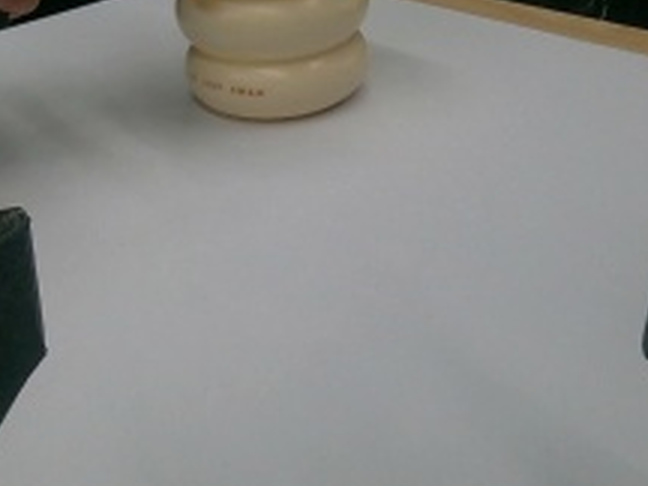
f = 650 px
Relative to the surface at x=73, y=259, the surface at x=460, y=163 is further back by 0.050 meters.
The distance from the camera to the surface at x=316, y=91 is 0.332 meters.
The straight-line distance between the surface at x=316, y=91 and the surface at x=460, y=163 is 0.084 meters.
Checking the surface at x=346, y=190 against the surface at x=343, y=298, the farther from the camera turns out to be the surface at x=346, y=190.
